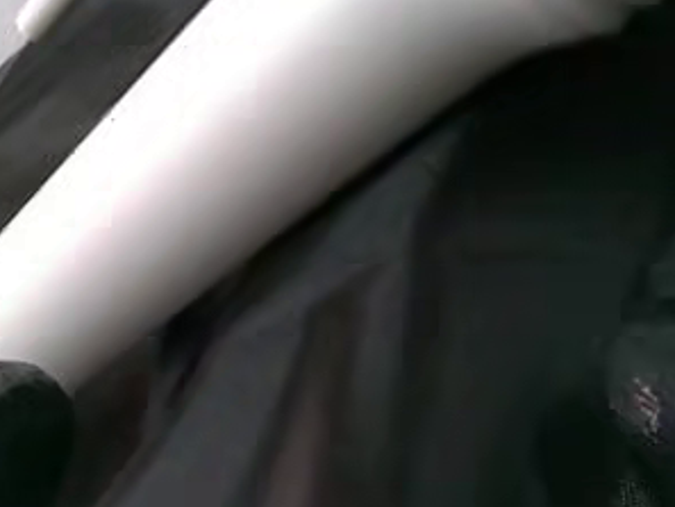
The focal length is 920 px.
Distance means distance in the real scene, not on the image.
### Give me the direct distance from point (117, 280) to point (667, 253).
It comes to 6.9 centimetres.

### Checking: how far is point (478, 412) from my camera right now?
Roughly 10.6 centimetres.

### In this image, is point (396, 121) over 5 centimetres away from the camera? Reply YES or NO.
YES

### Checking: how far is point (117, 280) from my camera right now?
12.3 centimetres or so.

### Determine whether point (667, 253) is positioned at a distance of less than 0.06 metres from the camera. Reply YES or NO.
NO

